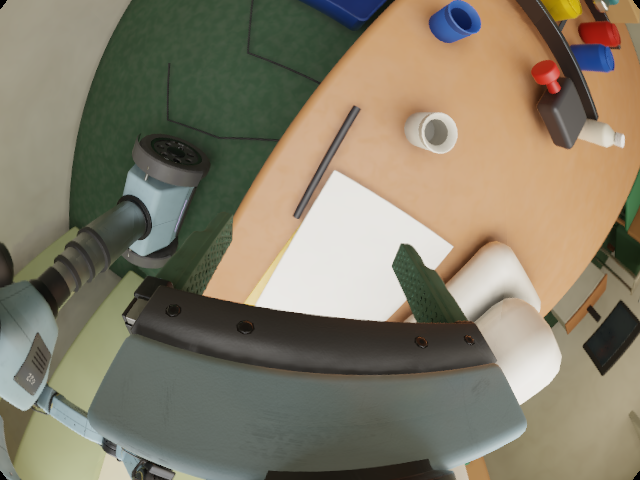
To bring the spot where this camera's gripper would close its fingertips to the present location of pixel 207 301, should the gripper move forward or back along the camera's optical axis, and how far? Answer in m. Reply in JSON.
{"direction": "back", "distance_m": 0.093}

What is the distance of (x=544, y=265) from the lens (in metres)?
0.432

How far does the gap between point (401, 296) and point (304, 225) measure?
241 millimetres

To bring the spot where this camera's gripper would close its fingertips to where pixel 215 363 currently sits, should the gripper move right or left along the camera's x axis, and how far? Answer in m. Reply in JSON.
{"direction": "left", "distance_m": 0.021}

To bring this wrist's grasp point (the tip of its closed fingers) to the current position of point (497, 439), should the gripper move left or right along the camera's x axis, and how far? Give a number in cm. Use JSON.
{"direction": "right", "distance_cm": 4.6}

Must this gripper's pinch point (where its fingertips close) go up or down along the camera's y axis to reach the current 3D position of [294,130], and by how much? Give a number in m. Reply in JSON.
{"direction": "up", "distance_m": 0.149}

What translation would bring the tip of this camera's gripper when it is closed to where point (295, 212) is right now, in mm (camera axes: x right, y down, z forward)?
(-34, -41, 191)

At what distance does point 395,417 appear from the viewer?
4.0 centimetres

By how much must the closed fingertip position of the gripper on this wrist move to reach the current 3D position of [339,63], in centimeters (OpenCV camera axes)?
(2.8, -23.7, 10.3)

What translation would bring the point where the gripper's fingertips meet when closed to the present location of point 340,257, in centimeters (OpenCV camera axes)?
(3.5, 2.8, 23.4)

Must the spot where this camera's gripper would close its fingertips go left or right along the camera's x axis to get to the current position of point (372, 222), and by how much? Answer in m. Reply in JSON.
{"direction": "right", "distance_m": 0.082}

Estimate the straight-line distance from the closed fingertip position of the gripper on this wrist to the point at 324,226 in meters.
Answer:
0.206

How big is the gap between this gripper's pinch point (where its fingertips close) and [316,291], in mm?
284

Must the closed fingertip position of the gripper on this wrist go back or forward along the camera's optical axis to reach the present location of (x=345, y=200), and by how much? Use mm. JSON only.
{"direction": "forward", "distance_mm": 186}

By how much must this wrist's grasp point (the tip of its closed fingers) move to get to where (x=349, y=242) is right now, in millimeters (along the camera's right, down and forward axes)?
(48, 3, 221)

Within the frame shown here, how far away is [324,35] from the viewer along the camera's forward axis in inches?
29.35

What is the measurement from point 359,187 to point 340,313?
0.253 metres

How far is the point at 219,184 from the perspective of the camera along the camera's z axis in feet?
3.484

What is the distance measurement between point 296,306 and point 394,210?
0.821 feet

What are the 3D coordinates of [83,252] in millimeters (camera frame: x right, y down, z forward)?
(-668, 35, 433)
